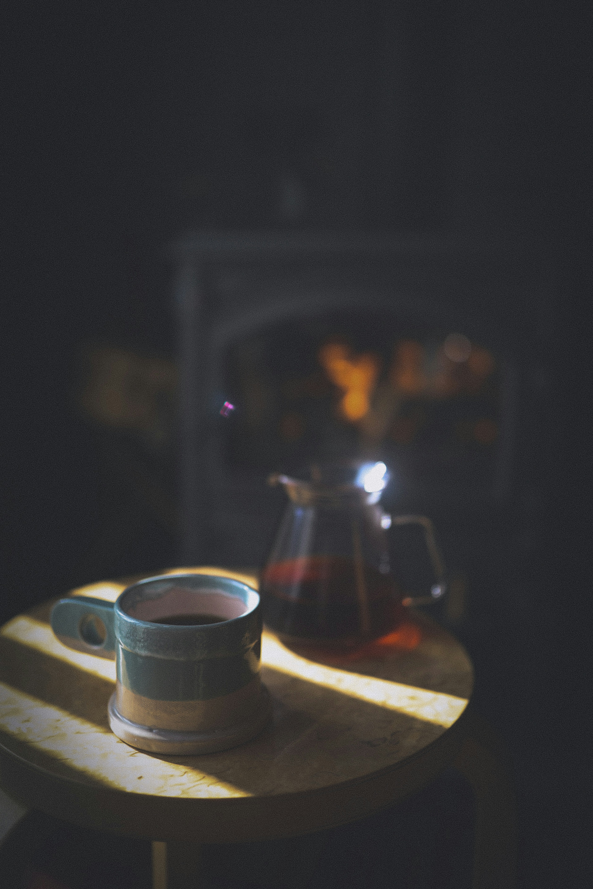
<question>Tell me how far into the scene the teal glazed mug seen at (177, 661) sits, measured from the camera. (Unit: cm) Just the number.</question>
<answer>61.8</answer>
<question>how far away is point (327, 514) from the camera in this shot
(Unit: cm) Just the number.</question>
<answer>76.5</answer>
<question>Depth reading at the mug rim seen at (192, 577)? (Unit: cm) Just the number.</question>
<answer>69.0</answer>
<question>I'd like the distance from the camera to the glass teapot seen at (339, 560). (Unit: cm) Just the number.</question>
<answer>76.2</answer>
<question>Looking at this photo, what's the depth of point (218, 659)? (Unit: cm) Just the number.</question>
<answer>62.4</answer>
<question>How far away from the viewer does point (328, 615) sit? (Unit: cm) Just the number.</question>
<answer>73.9</answer>
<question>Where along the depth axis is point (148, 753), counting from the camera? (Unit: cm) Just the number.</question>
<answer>63.0</answer>
